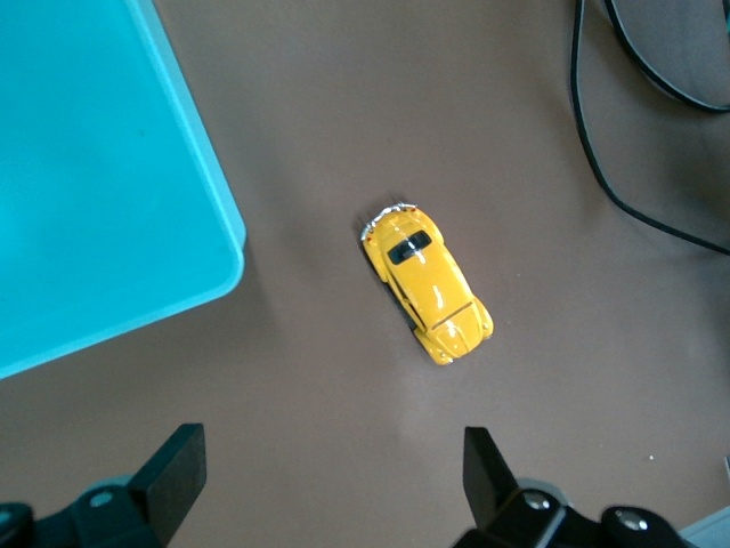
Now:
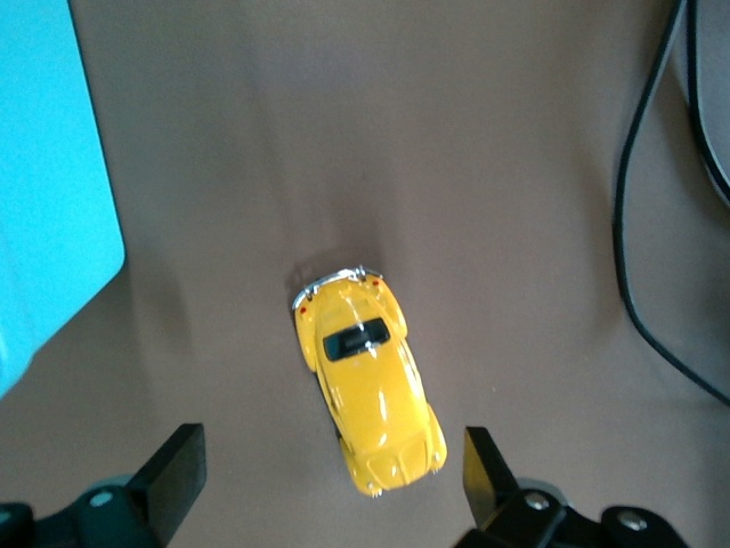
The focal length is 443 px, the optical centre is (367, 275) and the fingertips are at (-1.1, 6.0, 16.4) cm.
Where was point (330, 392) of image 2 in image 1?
[400, 288]
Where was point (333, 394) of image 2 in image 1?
[403, 288]
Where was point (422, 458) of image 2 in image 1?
[475, 327]
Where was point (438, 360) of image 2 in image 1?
[471, 260]
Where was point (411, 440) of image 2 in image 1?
[463, 312]
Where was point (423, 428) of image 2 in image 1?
[470, 302]
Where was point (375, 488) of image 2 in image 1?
[447, 357]
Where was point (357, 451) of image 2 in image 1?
[428, 327]
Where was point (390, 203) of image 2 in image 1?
[411, 155]
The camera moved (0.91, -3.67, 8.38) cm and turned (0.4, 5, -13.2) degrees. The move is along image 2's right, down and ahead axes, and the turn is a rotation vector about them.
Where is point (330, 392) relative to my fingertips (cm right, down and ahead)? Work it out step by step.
Match in image 1: (400, 288)
Lens distortion: small
Without the rotation = (400, 288) rotated by (-0.4, -5, 13.2) degrees = (357, 294)
Disparity in y = 294 - 392 = -98 px
Pixels from centre = 294 - 275 = 19 px
Depth = (focal length · move down - pixels from centre · move ahead) / disparity = (443 · (-3.67) - 19 · 8.38) / (-98) = (-1625.81 - 159.22) / (-98) = -1785.03 / (-98) = 18.2 cm
Right of the camera = (x - centre x) · depth / focal length = (330 - 367) · 18.2 / 443 = -1.5 cm
Down from the camera = (y - centre y) · depth / focal length = (392 - 275) · 18.2 / 443 = 4.8 cm
From the fingertips = (right, down, depth) - fingertips = (-1.5, 4.8, 18.2) - (-1.1, 6.0, 16.4) = (-0.4, -1.2, 1.8) cm
Between the fingers? no
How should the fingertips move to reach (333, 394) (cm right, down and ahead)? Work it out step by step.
Match in image 1: (403, 288)
Lens distortion: small
Without the rotation = (403, 288) rotated by (-0.4, -5, 13.2) degrees = (360, 294)
Disparity in y = 294 - 394 = -100 px
Pixels from centre = 294 - 275 = 19 px
Depth = (focal length · move down - pixels from centre · move ahead) / disparity = (443 · (-3.67) - 19 · 8.38) / (-100) = (-1625.81 - 159.22) / (-100) = -1785.03 / (-100) = 17.9 cm
Right of the camera = (x - centre x) · depth / focal length = (333 - 367) · 17.9 / 443 = -1.4 cm
Down from the camera = (y - centre y) · depth / focal length = (394 - 275) · 17.9 / 443 = 4.8 cm
From the fingertips = (right, down, depth) - fingertips = (-1.4, 4.8, 17.9) - (-1.1, 6.0, 16.4) = (-0.3, -1.2, 1.5) cm
Between the fingers? no
